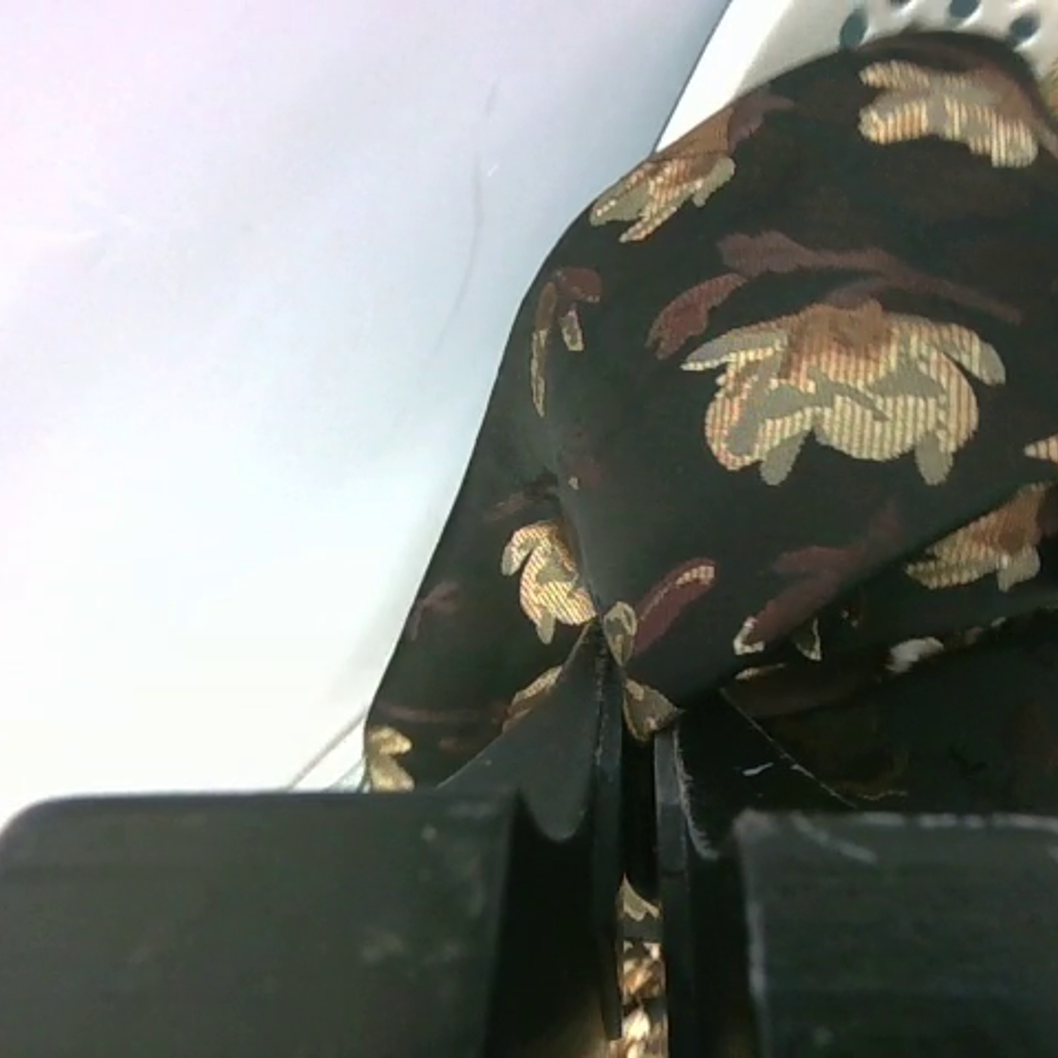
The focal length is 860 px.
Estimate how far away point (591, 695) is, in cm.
10.7
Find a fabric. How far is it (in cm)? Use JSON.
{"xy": [849, 380], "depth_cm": 9.5}
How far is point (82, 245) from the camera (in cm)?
20.1
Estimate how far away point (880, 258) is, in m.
0.103
